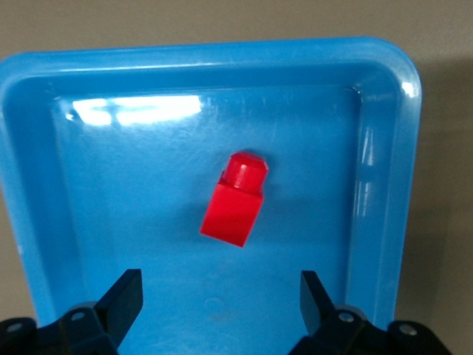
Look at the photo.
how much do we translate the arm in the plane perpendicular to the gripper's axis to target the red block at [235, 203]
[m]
0.008 meters right and 0.046 meters up, then it's aligned.
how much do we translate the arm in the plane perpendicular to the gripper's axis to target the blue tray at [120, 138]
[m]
0.074 meters left and 0.088 meters up, then it's aligned.
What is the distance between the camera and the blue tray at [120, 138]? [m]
Looks like 0.204 meters.
